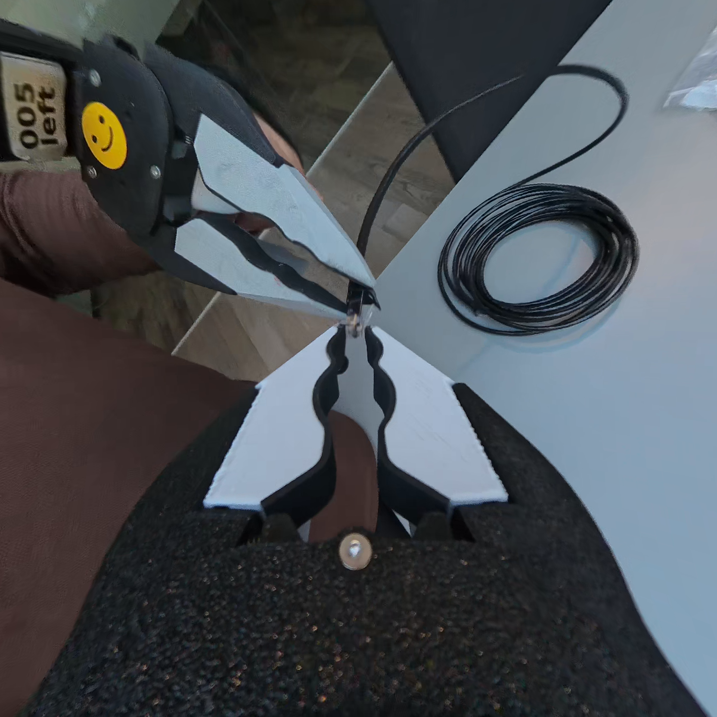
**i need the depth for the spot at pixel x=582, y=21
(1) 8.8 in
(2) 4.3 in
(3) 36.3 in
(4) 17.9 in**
(4)

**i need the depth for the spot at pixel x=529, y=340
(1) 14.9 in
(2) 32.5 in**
(1)

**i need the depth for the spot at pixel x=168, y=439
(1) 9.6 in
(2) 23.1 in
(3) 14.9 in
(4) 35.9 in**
(1)

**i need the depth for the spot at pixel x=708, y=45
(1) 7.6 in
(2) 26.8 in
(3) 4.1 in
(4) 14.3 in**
(4)

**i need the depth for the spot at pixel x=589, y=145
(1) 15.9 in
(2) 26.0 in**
(1)

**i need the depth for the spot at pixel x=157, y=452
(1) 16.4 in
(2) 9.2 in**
(2)

